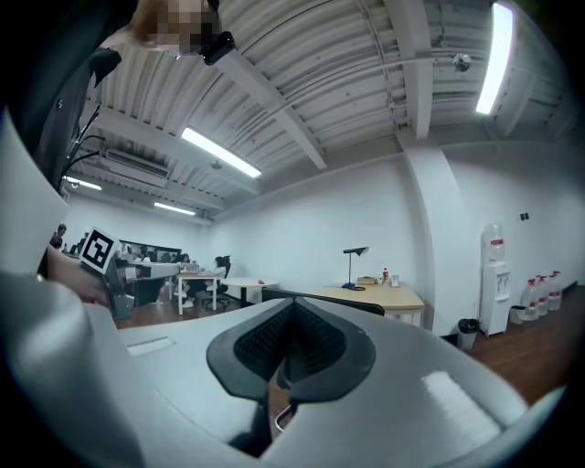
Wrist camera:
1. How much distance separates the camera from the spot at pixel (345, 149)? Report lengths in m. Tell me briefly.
2.22m, roughly.
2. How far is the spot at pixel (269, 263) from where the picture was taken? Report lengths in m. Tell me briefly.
Its depth is about 2.90m.
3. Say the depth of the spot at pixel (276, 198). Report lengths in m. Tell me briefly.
It's roughly 3.10m from the lens.
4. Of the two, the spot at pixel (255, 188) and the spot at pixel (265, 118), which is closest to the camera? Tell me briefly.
The nearer one is the spot at pixel (265, 118).
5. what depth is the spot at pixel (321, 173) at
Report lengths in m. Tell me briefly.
It's 2.43m away.
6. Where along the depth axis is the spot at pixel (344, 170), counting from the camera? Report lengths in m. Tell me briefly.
That's 2.26m.
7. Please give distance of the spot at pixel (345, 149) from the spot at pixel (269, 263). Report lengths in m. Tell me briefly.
Approximately 2.73m.
